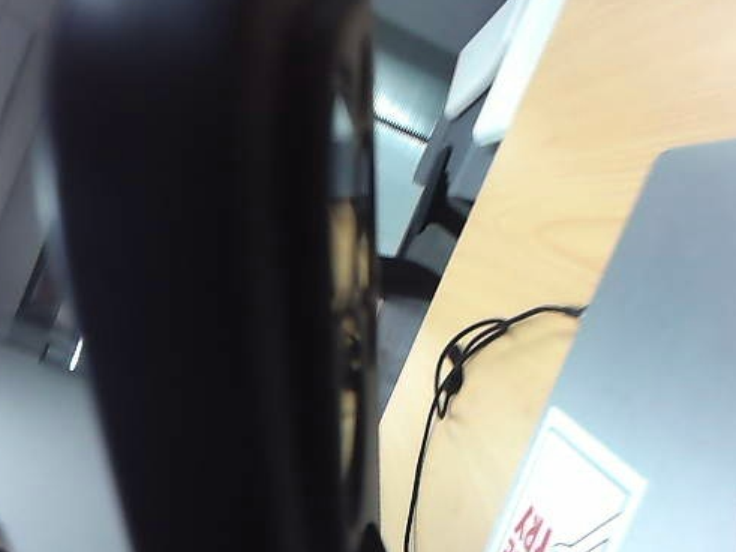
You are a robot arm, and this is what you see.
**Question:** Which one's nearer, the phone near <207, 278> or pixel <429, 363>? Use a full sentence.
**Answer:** Comparing the phone near <207, 278> with pixel <429, 363>, the nearer to the camera is the phone near <207, 278>.

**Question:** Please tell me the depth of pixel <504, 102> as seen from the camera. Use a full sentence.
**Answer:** The depth of pixel <504, 102> is 2.28 m.

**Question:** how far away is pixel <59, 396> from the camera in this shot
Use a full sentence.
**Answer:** Seen from the camera, pixel <59, 396> lies at a depth of 4.23 m.

